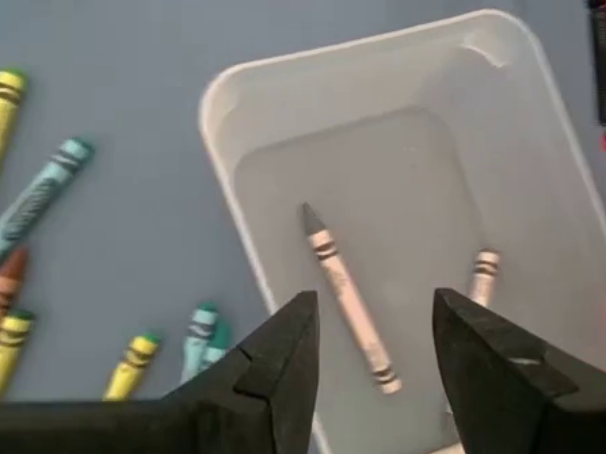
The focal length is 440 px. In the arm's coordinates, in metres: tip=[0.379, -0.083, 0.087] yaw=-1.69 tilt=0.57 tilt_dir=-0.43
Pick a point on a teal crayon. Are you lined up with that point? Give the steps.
Teal crayon: pixel (12, 228)
Going straight down, the gripper lands at: (317, 318)
Error right in the picture ≈ -0.123 m
Error up in the picture ≈ 0.034 m
Picture right, in the arm's axes = (cos(yaw), sin(yaw)) = (cos(-1.69), sin(-1.69)) = (-0.119, -0.993)
Picture up, in the arm's axes = (-sin(yaw), cos(yaw)) = (0.993, -0.119)
Move = error right × picture right + error up × picture up = -0.123 × (-0.119, -0.993) + 0.034 × (0.993, -0.119) = (0.048, 0.118) m
Goal = tip + move = (0.379, -0.083) + (0.048, 0.118) = (0.427, 0.035) m
Distance to move = √(0.048² + 0.118²) = 0.127 m
Lined up (within 0.02 m)? 0.127 ≥ 0.02, so no
